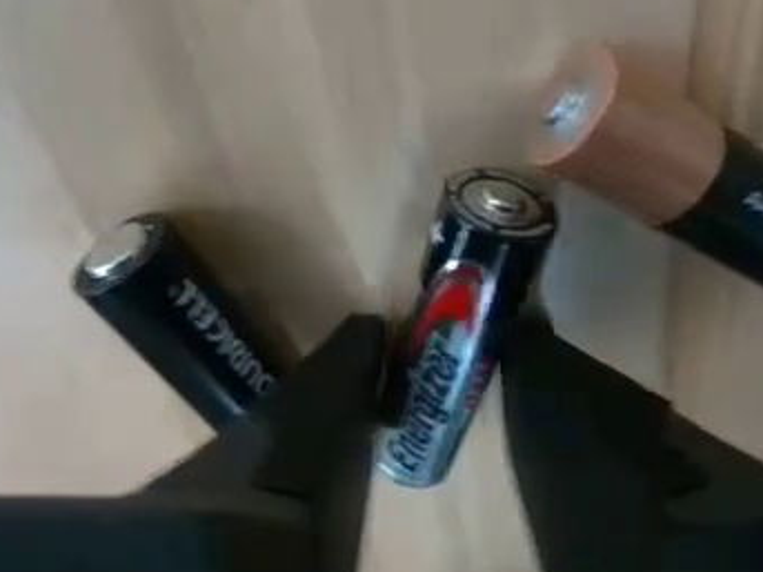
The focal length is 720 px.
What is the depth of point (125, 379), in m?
0.104
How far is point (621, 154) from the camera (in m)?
0.072
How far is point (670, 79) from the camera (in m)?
0.077
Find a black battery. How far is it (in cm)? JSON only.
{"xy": [190, 323], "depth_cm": 8.7}
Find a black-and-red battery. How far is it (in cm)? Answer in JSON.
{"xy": [457, 339], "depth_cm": 8.7}
